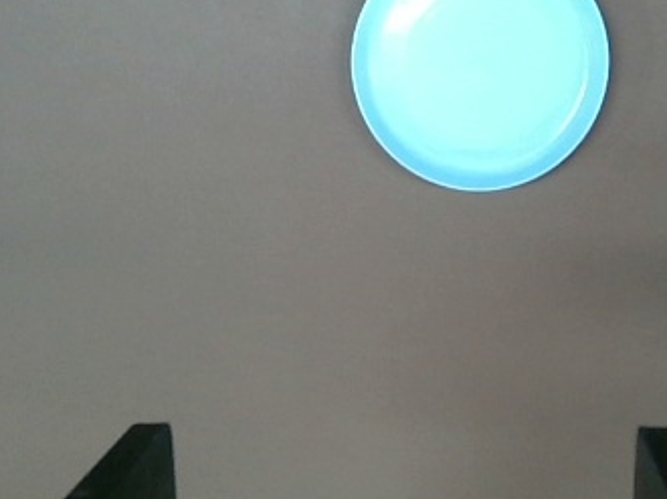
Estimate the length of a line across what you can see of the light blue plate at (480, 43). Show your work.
Real size: about 18.5 cm
Opposite edges: (365, 4), (594, 118)
Apparent size = sqrt((594 - 365)^2 + (118 - 4)^2) = 256 px
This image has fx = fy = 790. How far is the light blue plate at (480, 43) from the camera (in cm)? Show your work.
Distance = focal length * real size / apparent size = 790 * 18.5 / 256 = 57.1 cm
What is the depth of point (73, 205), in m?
0.619
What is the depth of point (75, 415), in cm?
64.6
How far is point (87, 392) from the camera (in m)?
0.642
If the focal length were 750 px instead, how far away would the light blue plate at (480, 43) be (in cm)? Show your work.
Distance = focal length * real size / apparent size = 750 * 18.5 / 256 = 54.2 cm
